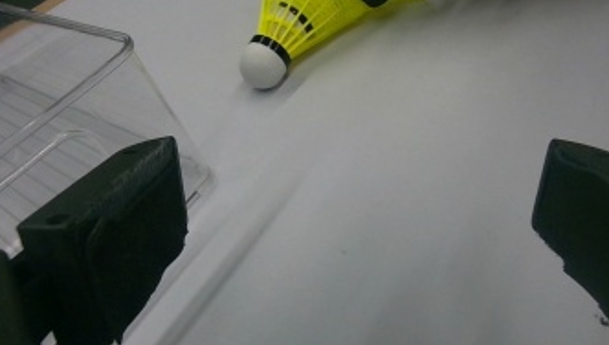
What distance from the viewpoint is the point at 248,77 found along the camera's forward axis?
0.777 feet

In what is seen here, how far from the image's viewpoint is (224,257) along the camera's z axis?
171 millimetres

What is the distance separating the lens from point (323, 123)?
0.683 feet

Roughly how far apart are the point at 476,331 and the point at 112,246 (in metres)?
0.11

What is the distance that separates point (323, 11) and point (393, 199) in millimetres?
129

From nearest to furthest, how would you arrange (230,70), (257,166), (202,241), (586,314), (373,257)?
(586,314) < (373,257) < (202,241) < (257,166) < (230,70)

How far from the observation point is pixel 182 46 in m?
0.30

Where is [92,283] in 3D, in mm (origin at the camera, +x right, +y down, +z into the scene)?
(-35, 18, 68)

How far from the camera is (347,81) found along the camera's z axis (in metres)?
0.23

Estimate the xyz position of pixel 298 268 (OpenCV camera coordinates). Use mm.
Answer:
(-2, 38, 158)

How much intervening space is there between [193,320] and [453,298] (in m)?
0.10

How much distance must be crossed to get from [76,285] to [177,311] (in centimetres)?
10.1

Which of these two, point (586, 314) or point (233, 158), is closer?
point (586, 314)

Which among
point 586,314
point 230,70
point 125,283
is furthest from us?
point 230,70

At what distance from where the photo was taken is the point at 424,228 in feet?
0.51

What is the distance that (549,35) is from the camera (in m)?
0.21

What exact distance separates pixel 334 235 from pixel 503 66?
12.9 cm

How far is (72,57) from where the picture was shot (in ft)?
0.64

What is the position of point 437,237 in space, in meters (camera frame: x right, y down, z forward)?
(0.052, 0.025, 0.151)

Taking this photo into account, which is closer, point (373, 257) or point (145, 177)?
point (145, 177)

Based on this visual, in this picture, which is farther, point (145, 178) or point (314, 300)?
point (314, 300)

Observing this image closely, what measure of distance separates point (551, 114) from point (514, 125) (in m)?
0.02

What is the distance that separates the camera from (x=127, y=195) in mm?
76
